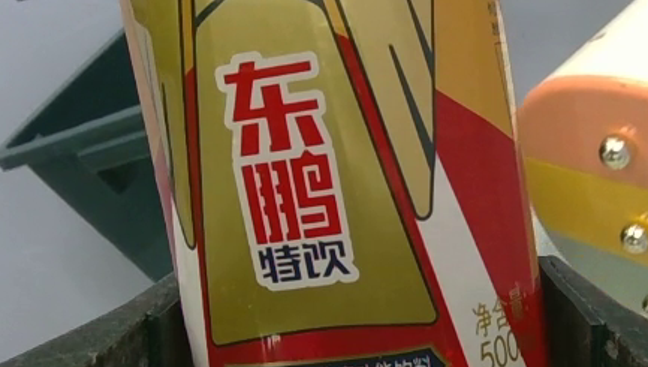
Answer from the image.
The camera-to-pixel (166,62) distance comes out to 9.7 cm.
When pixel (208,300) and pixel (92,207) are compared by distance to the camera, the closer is pixel (208,300).
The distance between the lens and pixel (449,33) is 9.5 cm.
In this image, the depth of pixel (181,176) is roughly 9.9 cm.
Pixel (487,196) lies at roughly 9.7 cm from the camera.
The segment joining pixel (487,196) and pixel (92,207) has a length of 44.4 cm.
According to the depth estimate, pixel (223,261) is 9.8 cm from the camera.
